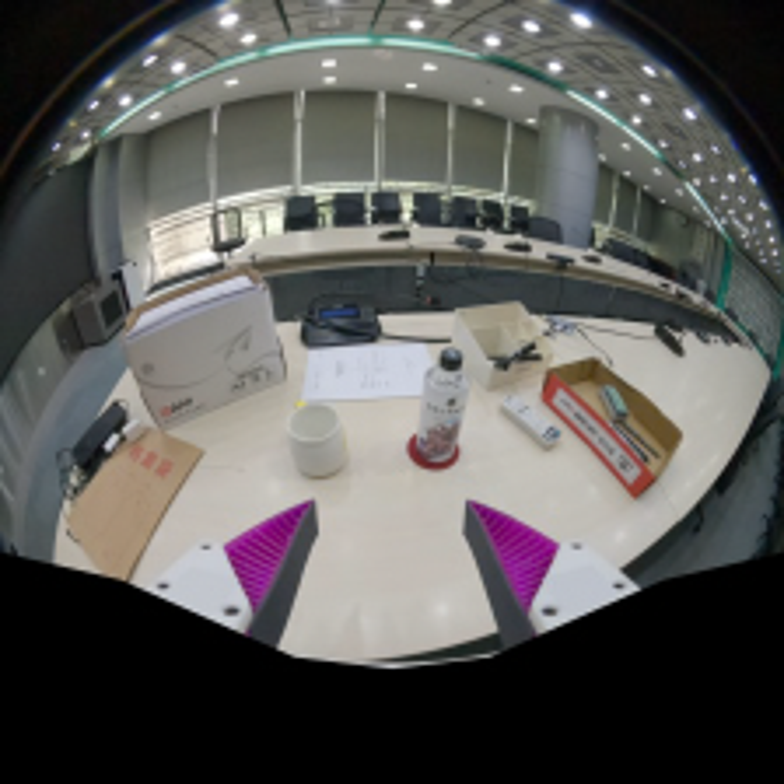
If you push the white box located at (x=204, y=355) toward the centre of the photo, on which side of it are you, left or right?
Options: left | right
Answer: left
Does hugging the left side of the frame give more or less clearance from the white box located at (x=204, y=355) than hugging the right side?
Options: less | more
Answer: less
